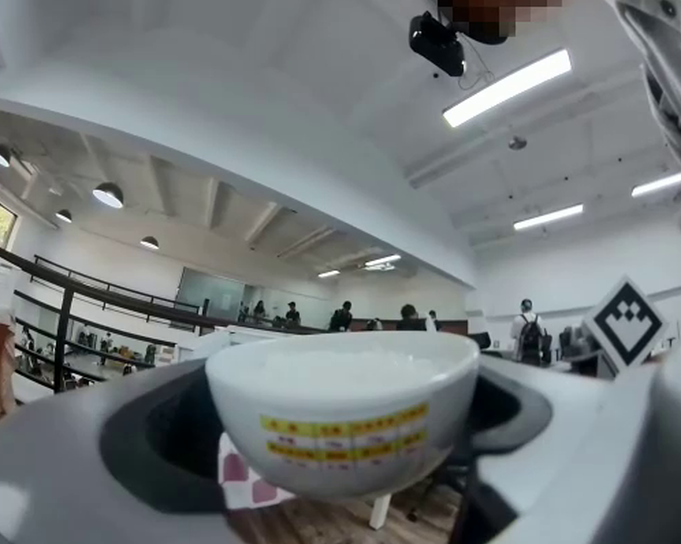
<question>What is the depth value of point (391, 260)? I need it in feet. Leave out the unit.</question>
<answer>18.8</answer>
<question>What is the depth value of point (451, 218)? I need it in feet. Leave out the unit.</question>
<answer>13.3</answer>
<question>What is the depth value of point (235, 74)? I need it in feet. Leave out the unit.</question>
<answer>5.0</answer>
<question>What is the depth value of point (483, 99)? I need it in feet. Leave out the unit.</question>
<answer>3.8</answer>
<question>What is the depth value of point (326, 140)? I need it in feet. Leave out the unit.</question>
<answer>7.2</answer>
